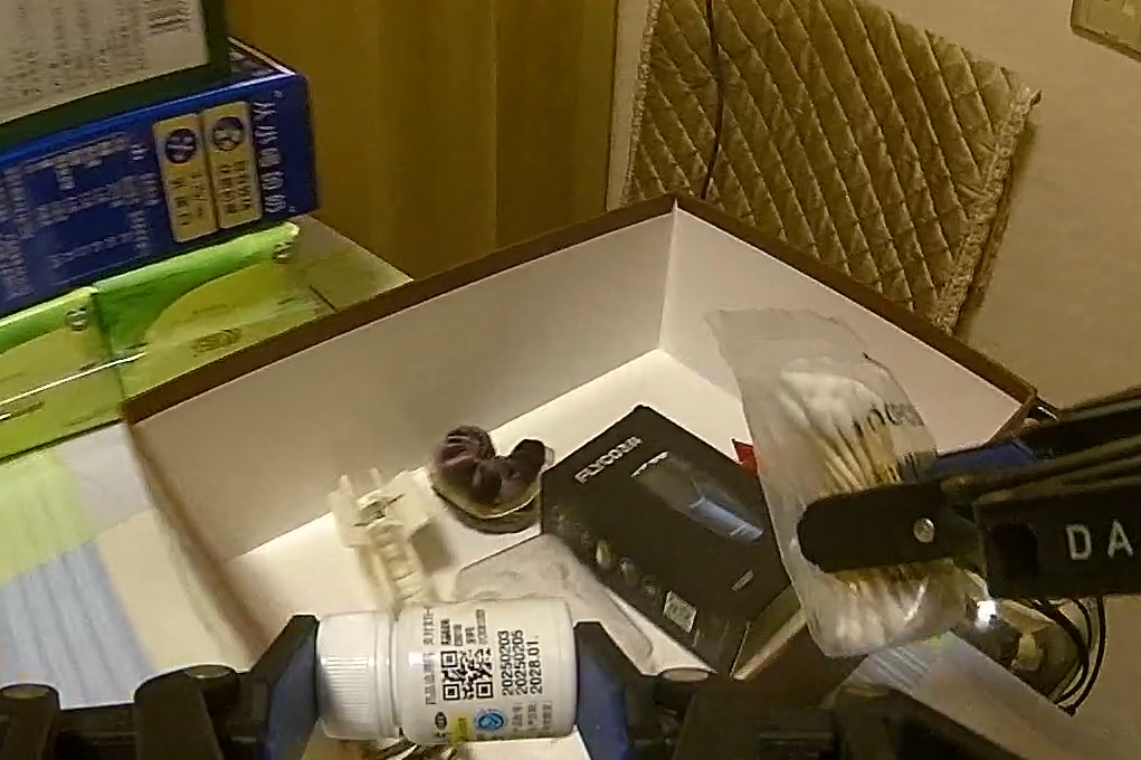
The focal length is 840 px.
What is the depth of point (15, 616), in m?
0.37
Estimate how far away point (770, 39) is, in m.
0.69
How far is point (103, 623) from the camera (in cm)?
37.1
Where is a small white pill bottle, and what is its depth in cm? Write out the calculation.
Pixel: (468, 670)
Edges: (442, 605), (450, 741)
Span in pixels = sqrt((450 - 442)**2 + (741 - 605)**2) = 136 px
True span ~ 2.4 cm
Depth = focal length * true span / span in pixels = 840 * 2.4 / 136 = 14.8 cm
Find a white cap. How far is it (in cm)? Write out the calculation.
Pixel: (357, 704)
Edges: (353, 612), (359, 740)
Span in pixels = sqrt((359 - 353)**2 + (740 - 612)**2) = 128 px
True span ~ 2.2 cm
Depth = focal length * true span / span in pixels = 840 * 2.2 / 128 = 14.4 cm
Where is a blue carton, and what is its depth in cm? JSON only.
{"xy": [65, 210], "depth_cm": 39.9}
